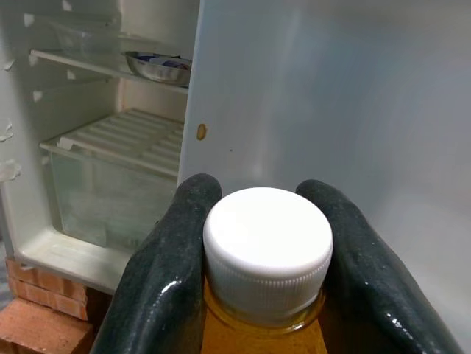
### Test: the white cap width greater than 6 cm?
no

